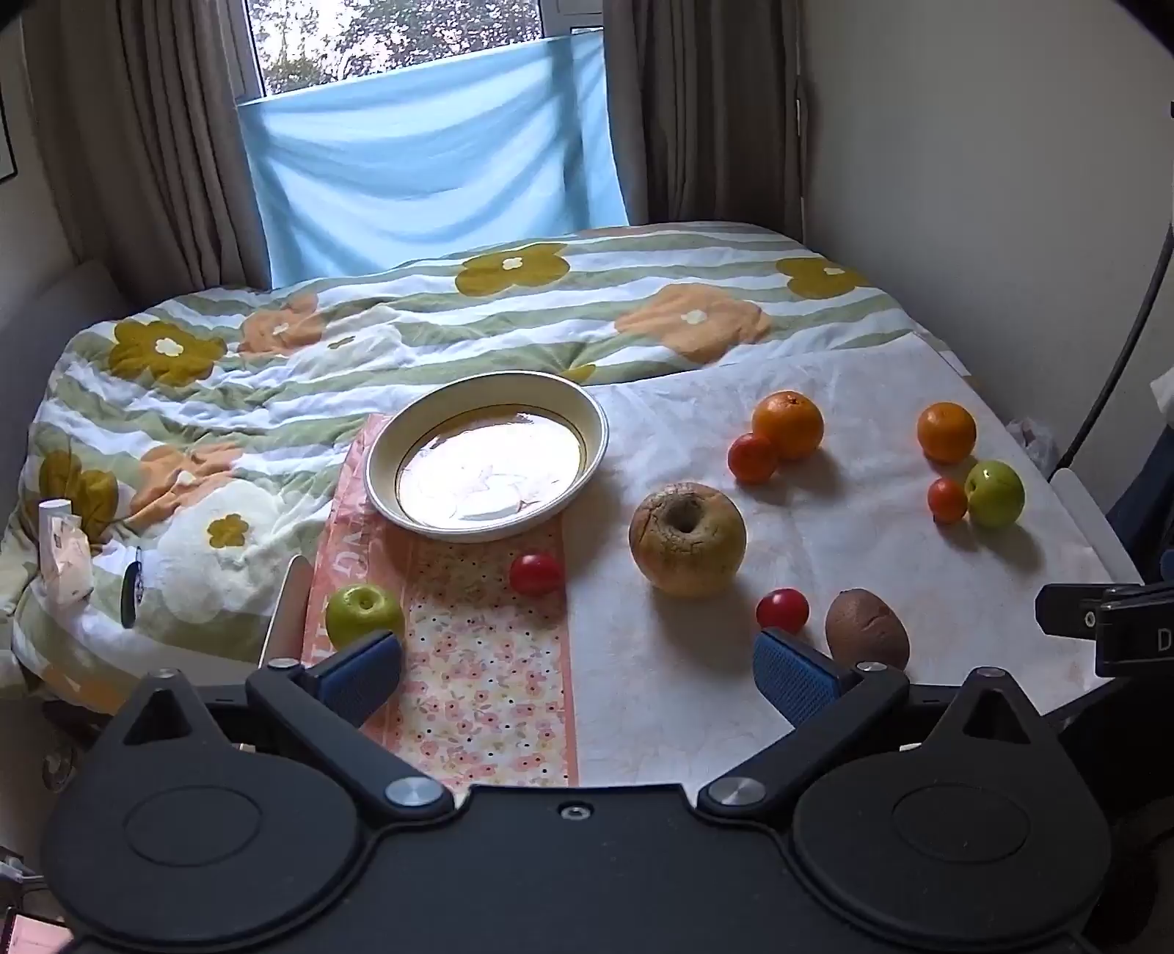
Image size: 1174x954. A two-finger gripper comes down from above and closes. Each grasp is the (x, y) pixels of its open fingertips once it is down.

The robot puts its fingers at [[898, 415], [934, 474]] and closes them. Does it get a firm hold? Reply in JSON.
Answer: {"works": false, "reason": "slips"}

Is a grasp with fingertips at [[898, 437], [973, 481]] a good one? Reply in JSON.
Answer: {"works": false, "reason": "misses"}

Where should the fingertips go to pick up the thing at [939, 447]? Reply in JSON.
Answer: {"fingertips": [[905, 422], [980, 460]]}

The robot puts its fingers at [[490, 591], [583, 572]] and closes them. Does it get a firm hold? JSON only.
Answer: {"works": true}

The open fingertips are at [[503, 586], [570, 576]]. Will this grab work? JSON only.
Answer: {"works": true}

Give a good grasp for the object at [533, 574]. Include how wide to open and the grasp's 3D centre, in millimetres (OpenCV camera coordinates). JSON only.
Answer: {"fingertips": [[489, 591], [584, 571]], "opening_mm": 66, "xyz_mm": [-26, 48, 367]}

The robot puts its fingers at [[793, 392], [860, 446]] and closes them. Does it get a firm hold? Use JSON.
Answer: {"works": false, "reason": "misses"}

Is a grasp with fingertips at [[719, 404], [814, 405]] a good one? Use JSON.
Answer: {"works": false, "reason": "misses"}

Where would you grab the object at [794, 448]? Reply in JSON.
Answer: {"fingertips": [[726, 441], [829, 442]]}

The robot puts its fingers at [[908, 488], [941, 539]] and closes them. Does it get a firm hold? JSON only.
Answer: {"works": false, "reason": "slips"}

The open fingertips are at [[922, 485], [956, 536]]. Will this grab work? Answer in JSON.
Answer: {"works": true}

